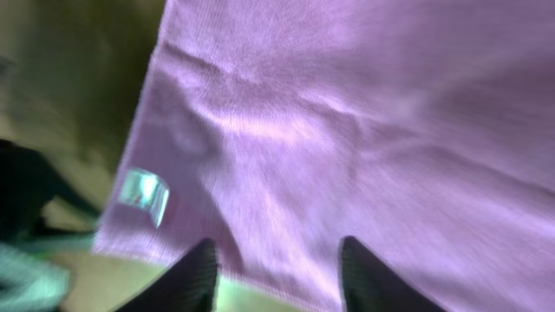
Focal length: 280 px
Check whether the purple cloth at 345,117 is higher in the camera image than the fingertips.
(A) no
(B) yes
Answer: B
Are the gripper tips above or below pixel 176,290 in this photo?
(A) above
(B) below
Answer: A
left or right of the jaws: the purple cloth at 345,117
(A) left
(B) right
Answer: B
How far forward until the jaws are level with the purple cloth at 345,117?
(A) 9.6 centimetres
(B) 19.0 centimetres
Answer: A
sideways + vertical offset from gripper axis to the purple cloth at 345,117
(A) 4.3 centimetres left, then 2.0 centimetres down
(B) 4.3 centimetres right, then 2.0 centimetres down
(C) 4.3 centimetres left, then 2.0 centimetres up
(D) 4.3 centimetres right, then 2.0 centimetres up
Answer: D
